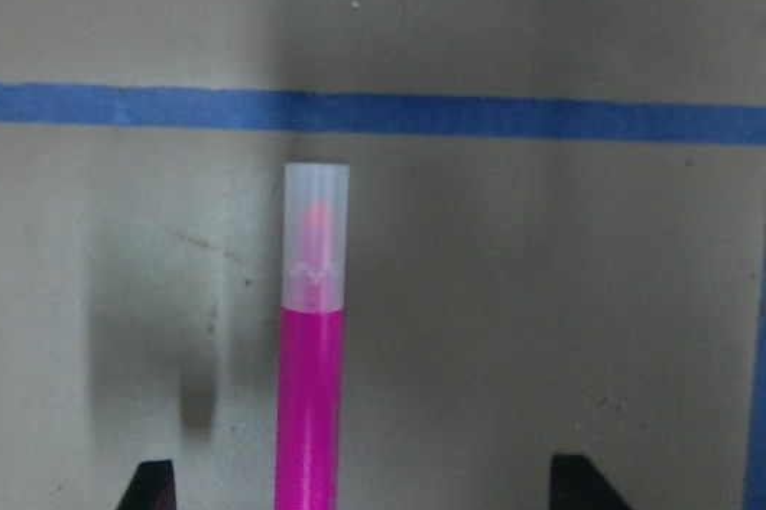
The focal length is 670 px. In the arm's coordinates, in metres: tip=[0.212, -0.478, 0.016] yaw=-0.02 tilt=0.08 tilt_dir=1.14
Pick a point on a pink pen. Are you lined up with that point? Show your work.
Pink pen: pixel (312, 422)
Where the gripper would land: (353, 453)
Error right in the image ≈ -0.010 m
Error up in the image ≈ 0.011 m
Image right, in the arm's axes = (cos(yaw), sin(yaw)) = (cos(-0.02), sin(-0.02)) = (1.000, -0.020)
Image up, in the arm's axes = (-sin(yaw), cos(yaw)) = (0.020, 1.000)
Move = error right × image right + error up × image up = -0.010 × (1.000, -0.020) + 0.011 × (0.020, 1.000) = (-0.010, 0.011) m
Goal = tip + move = (0.212, -0.478) + (-0.010, 0.011) = (0.202, -0.467) m
Distance to move = √((-0.010)² + 0.011²) = 0.015 m
Lined up (within 0.02 m)? 0.015 < 0.02, so yes
